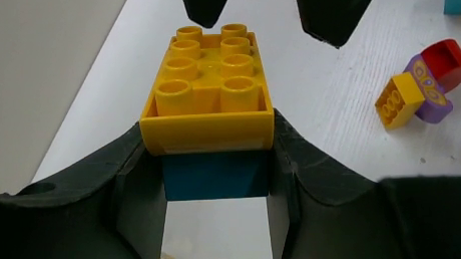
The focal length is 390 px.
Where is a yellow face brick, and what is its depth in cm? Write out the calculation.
Location: (399, 101)
Endpoints: (384, 88), (413, 114)
Size in the image = √((413 - 384)² + (114 - 88)²) = 39 px
Actual size ≈ 3.8 cm
Depth = focal length · actual size / size in the image = 390 · 3.8 / 39 = 38.0 cm
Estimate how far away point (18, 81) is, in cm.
53.0
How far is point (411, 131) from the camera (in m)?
0.408
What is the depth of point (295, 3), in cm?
52.6
